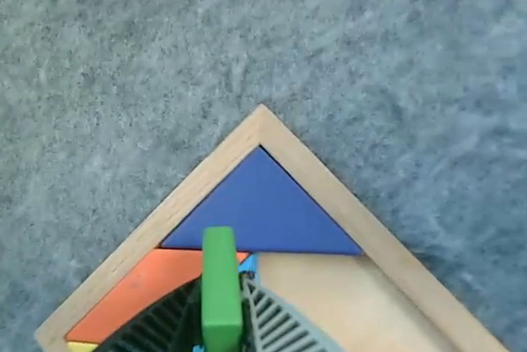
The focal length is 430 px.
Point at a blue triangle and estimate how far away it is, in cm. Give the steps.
Location: (272, 215)
Edge pixels: (261, 250), (265, 150)
Size in the image = √((265 - 261)² + (250 - 150)²) = 100 px
True size ≈ 3.3 cm
Distance = focal length × true size / size in the image = 430 × 3.3 / 100 = 14.2 cm
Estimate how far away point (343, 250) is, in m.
0.133
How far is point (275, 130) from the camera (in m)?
0.143
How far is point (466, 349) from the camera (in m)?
0.126
